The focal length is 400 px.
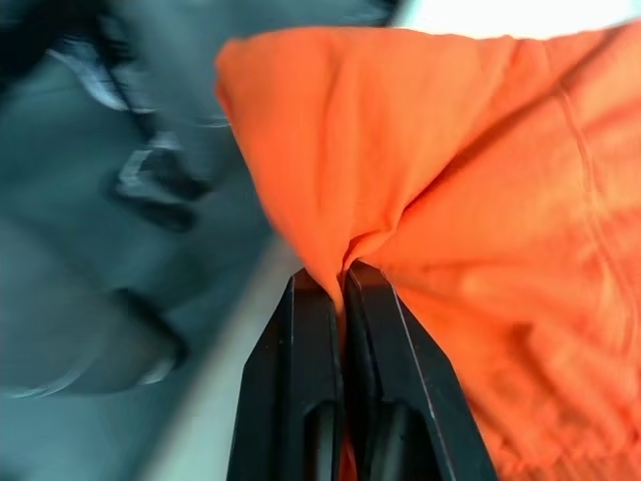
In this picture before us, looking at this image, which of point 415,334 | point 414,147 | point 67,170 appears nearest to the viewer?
point 415,334

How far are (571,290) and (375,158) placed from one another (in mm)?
67

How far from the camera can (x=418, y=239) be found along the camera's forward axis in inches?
3.87

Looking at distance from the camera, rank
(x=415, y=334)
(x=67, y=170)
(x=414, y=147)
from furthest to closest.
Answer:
1. (x=67, y=170)
2. (x=414, y=147)
3. (x=415, y=334)

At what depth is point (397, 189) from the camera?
91 millimetres

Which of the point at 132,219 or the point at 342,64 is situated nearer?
the point at 342,64

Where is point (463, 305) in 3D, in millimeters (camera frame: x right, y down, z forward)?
(38, 17, 101)

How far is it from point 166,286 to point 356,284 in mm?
847

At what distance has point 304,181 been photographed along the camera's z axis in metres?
0.080

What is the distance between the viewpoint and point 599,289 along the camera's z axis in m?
0.108

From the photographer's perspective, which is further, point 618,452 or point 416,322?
point 618,452

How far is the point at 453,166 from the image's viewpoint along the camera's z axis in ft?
0.340

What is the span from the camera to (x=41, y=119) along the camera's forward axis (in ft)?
2.691

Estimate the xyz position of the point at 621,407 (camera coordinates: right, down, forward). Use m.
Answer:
(0.080, 0.044, 0.102)

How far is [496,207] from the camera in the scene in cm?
10.2

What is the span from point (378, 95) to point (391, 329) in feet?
0.175

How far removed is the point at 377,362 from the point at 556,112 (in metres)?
0.093

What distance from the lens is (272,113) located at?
0.081 m

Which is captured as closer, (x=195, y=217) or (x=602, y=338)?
(x=602, y=338)

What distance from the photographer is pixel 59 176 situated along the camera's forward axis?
0.824 metres

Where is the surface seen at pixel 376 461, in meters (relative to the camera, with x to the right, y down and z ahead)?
(0.010, 0.036, 0.064)

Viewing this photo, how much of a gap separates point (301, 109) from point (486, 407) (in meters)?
0.085
